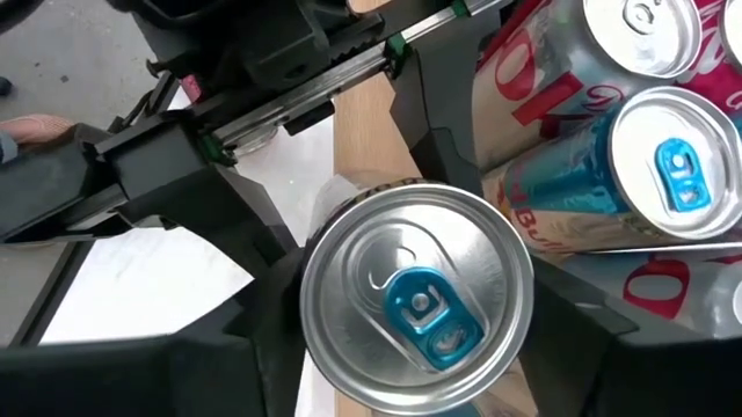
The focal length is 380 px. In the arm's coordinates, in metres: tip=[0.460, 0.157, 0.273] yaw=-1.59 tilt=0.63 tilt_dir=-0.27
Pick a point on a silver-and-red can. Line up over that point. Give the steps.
Silver-and-red can: at (712, 77)
Going straight down, the gripper lands at: (405, 270)
Error right in the picture ≈ 0.139 m
Error up in the picture ≈ 0.084 m
Picture right, in the arm's axes = (cos(yaw), sin(yaw)) = (cos(-1.59), sin(-1.59)) = (-0.019, -1.000)
Picture up, in the arm's axes = (-sin(yaw), cos(yaw)) = (1.000, -0.019)
Move = error right × picture right + error up × picture up = 0.139 × (-0.019, -1.000) + 0.084 × (1.000, -0.019) = (0.081, -0.141) m
Goal = tip + move = (0.460, 0.157) + (0.081, -0.141) = (0.541, 0.016) m
Distance to move = √(0.081² + (-0.141)²) = 0.163 m
Lined up already (within 0.02 m)? 0.163 ≥ 0.02, so no
